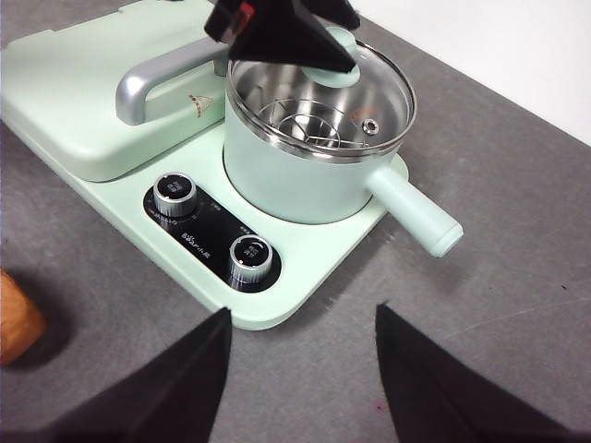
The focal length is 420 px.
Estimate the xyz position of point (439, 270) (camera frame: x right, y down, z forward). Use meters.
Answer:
(0.143, 0.053, 0.438)

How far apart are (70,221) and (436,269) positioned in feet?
1.19

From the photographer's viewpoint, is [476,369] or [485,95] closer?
[476,369]

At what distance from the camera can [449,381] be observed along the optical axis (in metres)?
0.08

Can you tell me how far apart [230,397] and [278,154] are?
19.1cm

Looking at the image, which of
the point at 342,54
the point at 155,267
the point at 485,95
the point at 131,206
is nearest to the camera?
the point at 342,54

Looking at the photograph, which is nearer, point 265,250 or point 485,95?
point 265,250

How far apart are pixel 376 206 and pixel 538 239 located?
0.761 ft

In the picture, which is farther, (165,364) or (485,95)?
(485,95)

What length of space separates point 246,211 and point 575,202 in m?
0.45

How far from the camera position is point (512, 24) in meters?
0.61

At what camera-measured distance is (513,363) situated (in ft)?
1.28

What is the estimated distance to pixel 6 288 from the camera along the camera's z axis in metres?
0.29

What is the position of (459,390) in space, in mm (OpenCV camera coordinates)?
(28, 31, 76)

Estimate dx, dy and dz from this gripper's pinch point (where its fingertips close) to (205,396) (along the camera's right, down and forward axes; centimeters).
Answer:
(-2.4, 1.2, -2.5)

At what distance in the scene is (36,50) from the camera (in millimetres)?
381

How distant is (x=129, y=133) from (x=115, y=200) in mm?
57

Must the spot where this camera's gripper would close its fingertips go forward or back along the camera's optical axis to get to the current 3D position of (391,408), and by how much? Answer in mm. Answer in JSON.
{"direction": "back", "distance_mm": 17}

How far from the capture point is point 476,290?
1.422 feet

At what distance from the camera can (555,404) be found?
0.37 meters

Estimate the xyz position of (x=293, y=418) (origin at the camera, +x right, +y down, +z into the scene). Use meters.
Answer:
(-0.008, 0.155, 0.325)

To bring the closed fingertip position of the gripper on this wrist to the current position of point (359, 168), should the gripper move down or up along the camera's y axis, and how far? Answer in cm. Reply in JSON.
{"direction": "up", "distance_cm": 6.9}

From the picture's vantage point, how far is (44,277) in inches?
13.91

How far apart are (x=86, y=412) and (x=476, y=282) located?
42.8 centimetres

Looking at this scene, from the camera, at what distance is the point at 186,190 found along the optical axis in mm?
341

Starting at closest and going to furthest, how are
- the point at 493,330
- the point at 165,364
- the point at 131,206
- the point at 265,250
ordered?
the point at 165,364, the point at 265,250, the point at 131,206, the point at 493,330

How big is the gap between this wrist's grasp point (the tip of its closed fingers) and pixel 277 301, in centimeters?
20.1
